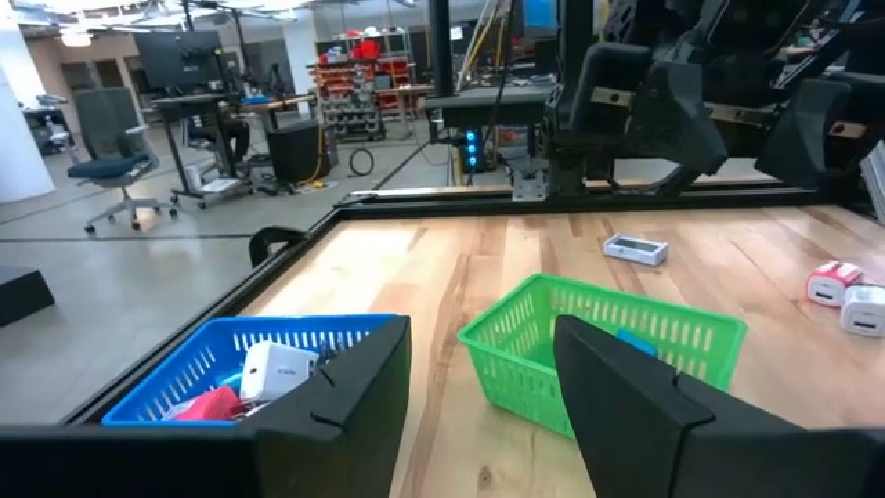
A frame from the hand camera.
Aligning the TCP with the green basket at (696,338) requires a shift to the right.
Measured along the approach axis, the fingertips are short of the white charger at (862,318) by 207 millimetres.
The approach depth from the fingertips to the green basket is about 160 millimetres.
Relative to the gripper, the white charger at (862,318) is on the right.
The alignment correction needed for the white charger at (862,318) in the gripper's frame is 308 millimetres right and 108 millimetres down.
